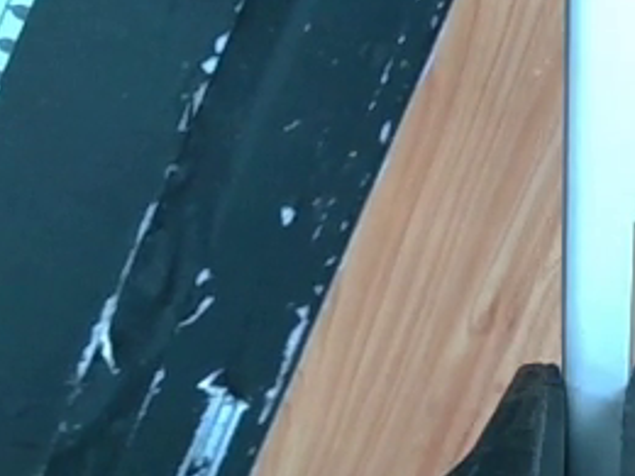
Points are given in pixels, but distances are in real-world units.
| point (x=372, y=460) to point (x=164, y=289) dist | 9.6 cm |
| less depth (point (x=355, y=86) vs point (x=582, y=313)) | Point (x=582, y=313) |
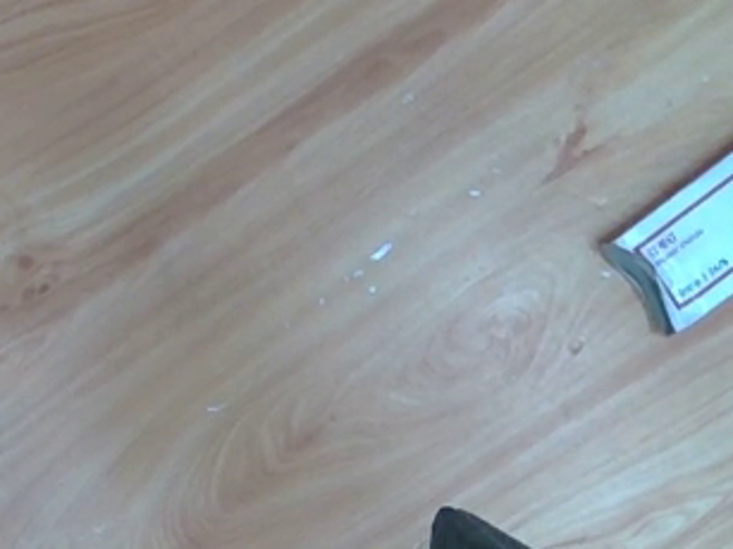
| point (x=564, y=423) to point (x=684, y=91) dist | 12.2 cm |
